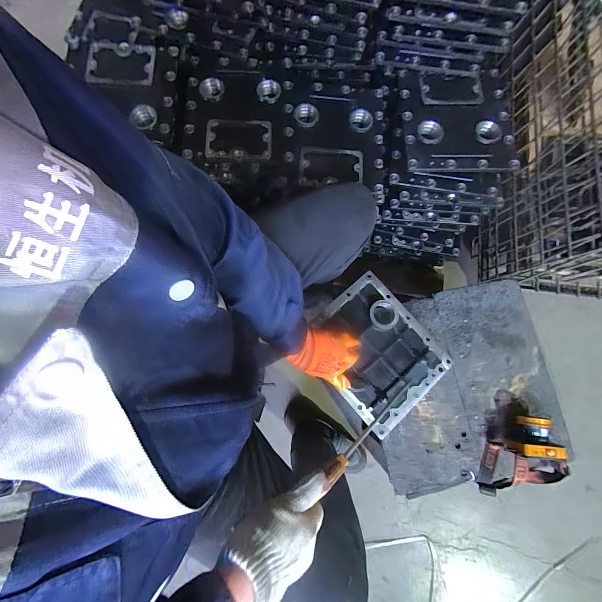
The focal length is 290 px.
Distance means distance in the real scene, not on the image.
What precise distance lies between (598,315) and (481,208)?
0.638 metres

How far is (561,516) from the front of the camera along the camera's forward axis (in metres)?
0.794

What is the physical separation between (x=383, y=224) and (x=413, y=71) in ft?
1.035

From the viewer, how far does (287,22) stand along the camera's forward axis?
62.4cm

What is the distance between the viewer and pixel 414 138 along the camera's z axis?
1.897 feet

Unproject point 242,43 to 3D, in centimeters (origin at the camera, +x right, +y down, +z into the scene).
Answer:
(-12.7, -55.8, 63.5)

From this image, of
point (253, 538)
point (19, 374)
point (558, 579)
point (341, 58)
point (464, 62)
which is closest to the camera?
point (19, 374)

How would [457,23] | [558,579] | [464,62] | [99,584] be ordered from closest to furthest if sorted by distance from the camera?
[99,584], [457,23], [464,62], [558,579]

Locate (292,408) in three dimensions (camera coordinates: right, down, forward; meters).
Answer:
(-0.026, 0.318, 0.871)

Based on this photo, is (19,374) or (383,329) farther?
(383,329)

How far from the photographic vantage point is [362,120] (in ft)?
2.043

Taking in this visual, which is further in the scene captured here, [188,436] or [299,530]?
[299,530]

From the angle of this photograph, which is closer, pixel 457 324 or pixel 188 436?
pixel 188 436

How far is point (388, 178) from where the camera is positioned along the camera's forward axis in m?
0.591

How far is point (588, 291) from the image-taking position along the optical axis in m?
0.773

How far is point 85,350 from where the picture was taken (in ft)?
0.408

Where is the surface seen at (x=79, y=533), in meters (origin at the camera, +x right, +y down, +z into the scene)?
(-0.106, 0.111, 0.140)

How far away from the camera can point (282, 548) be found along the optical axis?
0.277 metres

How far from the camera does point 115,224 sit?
5.32 inches

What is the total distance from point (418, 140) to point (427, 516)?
93.8 cm

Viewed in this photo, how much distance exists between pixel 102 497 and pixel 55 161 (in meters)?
0.156

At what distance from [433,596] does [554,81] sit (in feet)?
4.153

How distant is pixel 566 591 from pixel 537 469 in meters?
0.552
